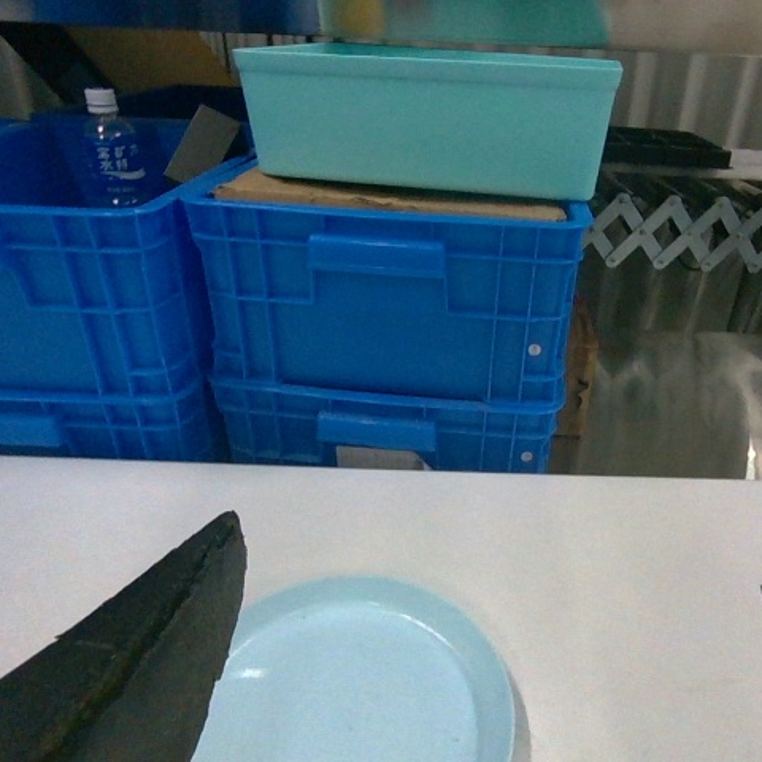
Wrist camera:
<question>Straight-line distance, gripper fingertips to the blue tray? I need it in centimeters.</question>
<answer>30.9</answer>
